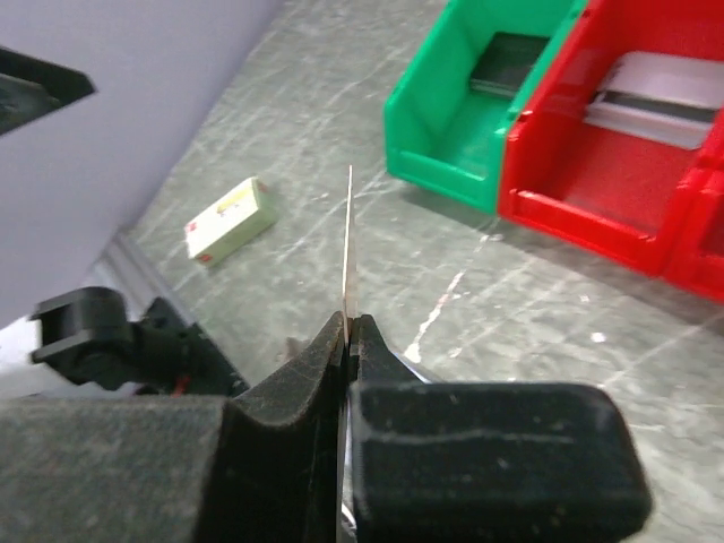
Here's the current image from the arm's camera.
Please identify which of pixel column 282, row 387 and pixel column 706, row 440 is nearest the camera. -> Pixel column 282, row 387.
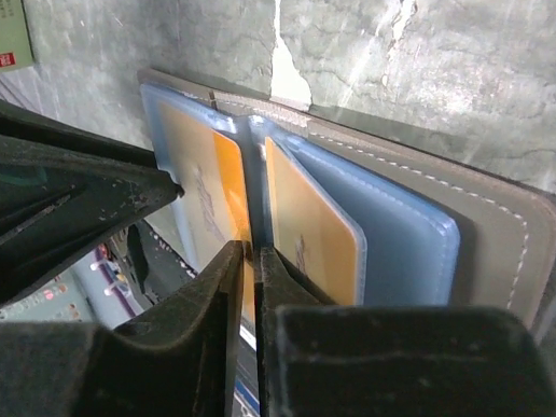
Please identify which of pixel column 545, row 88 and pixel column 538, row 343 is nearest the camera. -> Pixel column 545, row 88.
